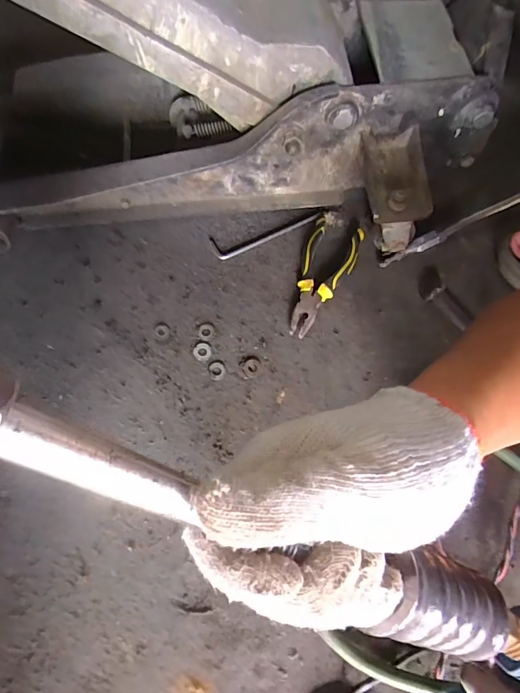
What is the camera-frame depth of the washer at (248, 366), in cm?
56.0
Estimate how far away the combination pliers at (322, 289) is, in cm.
59.9
